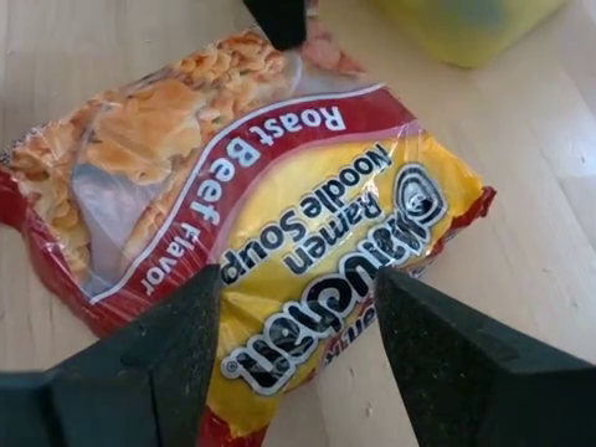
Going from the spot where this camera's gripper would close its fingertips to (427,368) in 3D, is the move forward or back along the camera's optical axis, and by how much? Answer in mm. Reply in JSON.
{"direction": "back", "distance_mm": 28}

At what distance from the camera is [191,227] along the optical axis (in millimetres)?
98

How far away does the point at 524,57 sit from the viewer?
0.19 meters

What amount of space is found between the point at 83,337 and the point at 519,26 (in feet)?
0.73

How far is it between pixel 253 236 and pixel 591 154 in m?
0.17

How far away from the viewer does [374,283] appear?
108 millimetres

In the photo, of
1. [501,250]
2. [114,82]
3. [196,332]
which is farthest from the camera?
[501,250]

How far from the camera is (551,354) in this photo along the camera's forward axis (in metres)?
0.07

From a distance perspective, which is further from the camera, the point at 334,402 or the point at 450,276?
the point at 450,276

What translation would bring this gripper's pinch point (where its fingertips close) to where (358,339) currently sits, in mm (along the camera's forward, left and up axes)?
(14, -18, -17)

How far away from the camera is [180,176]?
0.10m

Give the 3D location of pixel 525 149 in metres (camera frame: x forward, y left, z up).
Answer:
(0.174, -0.093, 0.030)

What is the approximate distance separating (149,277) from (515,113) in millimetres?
165

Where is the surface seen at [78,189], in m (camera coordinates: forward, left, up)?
(0.103, 0.059, 0.009)

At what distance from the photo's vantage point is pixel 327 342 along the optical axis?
99 mm

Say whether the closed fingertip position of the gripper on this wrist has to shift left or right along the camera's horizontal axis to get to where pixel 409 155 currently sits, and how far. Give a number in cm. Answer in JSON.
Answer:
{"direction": "right", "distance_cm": 3.2}

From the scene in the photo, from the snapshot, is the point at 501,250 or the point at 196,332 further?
the point at 501,250

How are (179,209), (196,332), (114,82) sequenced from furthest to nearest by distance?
(114,82), (179,209), (196,332)

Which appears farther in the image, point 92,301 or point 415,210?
point 415,210

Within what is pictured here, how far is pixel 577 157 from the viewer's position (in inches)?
7.17

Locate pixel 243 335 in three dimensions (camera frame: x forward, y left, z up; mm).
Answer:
(94, 13, -27)

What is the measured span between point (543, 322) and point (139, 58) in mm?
166

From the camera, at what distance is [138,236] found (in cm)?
9.7

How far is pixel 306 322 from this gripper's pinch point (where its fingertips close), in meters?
0.01

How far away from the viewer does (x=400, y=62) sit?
0.17 meters

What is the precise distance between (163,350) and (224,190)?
4.9 cm

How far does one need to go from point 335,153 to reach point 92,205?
6.6 cm
